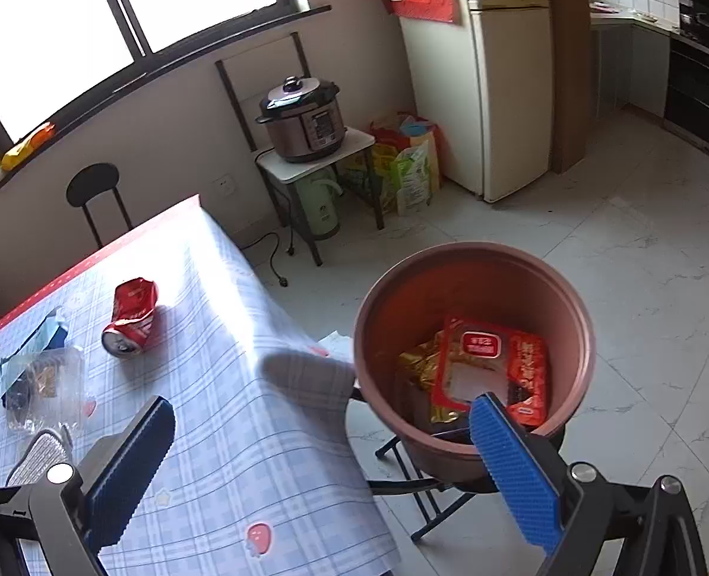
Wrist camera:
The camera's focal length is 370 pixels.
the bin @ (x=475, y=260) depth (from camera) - 43 centimeters.
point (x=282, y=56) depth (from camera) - 126 centimeters.
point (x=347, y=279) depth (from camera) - 142 centimeters.
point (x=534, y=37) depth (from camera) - 107 centimeters.
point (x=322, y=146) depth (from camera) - 118 centimeters.
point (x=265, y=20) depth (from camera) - 123 centimeters.
